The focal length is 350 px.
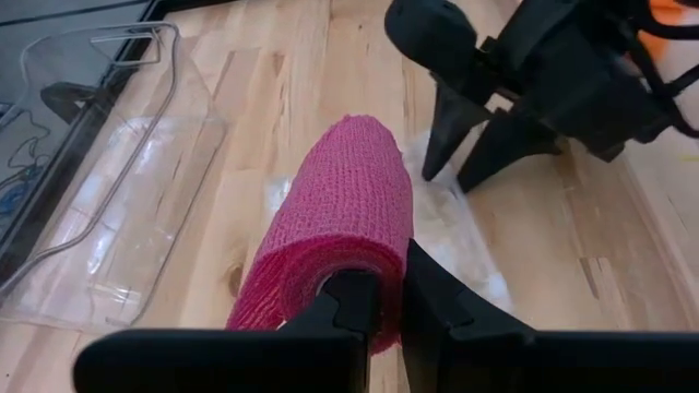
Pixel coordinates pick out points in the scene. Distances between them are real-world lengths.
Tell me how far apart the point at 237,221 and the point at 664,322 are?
31.4cm

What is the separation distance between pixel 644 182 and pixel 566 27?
0.150 metres

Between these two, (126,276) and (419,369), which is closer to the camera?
(419,369)

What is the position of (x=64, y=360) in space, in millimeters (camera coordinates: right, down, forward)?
(-223, 125, 272)

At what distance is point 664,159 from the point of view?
270 millimetres

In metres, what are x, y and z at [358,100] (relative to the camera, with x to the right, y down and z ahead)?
(0.007, -0.103, 0.366)

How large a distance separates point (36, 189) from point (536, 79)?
46.6 centimetres

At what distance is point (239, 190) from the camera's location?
33.1cm

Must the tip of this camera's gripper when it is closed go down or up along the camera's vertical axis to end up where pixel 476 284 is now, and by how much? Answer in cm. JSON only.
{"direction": "down", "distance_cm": 4.0}

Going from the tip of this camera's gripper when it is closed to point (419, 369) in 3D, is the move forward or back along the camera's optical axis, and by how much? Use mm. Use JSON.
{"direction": "back", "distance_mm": 34}

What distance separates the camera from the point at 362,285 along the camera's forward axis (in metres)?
0.075

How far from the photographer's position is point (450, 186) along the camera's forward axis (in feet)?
0.957

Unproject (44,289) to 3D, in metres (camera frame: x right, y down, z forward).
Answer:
(-0.274, 0.080, 0.312)

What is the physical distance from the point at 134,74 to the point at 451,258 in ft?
1.542

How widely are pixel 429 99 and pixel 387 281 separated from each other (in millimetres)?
297

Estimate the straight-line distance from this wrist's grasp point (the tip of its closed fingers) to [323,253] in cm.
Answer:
3.2

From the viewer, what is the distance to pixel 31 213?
1.150ft

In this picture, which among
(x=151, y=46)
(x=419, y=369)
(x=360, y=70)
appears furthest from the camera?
(x=151, y=46)

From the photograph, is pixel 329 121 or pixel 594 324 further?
pixel 329 121

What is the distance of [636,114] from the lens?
179 millimetres

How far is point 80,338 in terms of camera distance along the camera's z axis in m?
0.280

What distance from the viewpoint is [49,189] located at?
1.205 ft

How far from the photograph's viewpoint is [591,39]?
0.617 feet

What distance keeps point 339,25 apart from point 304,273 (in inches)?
17.08

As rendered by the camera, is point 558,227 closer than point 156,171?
Yes

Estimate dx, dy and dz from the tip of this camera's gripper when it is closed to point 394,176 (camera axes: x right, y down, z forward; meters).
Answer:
(0.003, -0.026, 0.000)

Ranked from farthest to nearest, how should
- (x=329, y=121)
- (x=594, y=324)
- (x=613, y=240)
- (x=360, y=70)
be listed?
1. (x=360, y=70)
2. (x=329, y=121)
3. (x=613, y=240)
4. (x=594, y=324)
